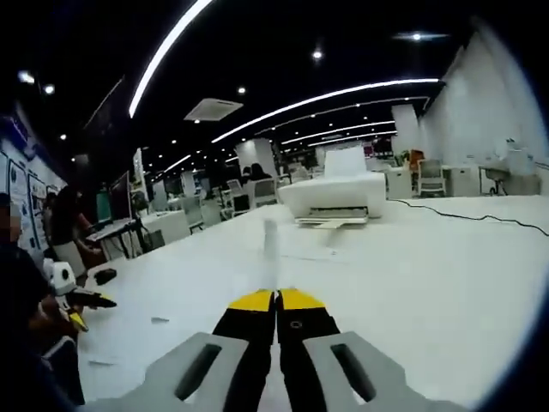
| the point at <238, 87> ↔ the point at <377, 251> distance (cm) | 345.9 |
| real distance the point at <137, 220> to the point at <371, 275> (cm) | 101.9 |
| nearest to cam (the point at <286, 192>|the point at <270, 194>) | point at <286, 192> |
